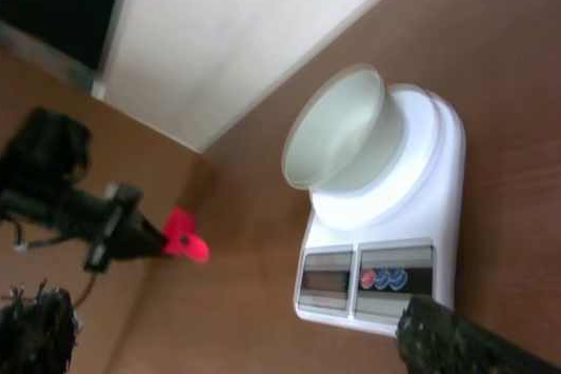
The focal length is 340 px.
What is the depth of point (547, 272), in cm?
18.9
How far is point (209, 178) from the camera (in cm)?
88.7
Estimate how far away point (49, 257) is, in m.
0.898
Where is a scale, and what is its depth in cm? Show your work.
Pixel: (377, 258)
Opposite edges: (368, 331), (409, 84)
Size in the image = √((409 - 368)² + (331 - 84)²) = 250 px
Physical size ≈ 21.3 cm
Depth = focal length × physical size / size in the image = 340 × 21.3 / 250 = 29.0 cm
